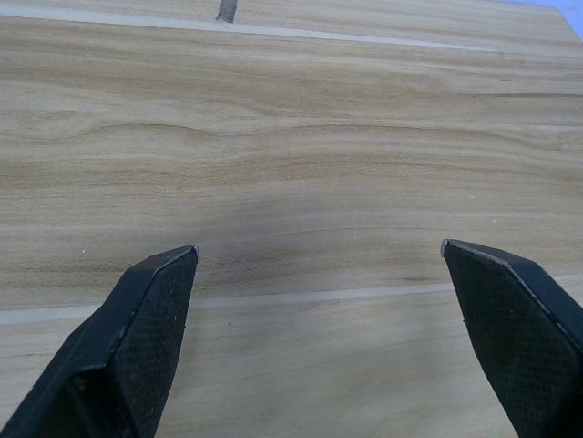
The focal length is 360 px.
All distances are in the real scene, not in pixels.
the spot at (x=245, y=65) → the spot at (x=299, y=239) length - 92 mm
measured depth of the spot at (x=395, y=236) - 139 mm
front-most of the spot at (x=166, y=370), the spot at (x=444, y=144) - the spot at (x=166, y=370)
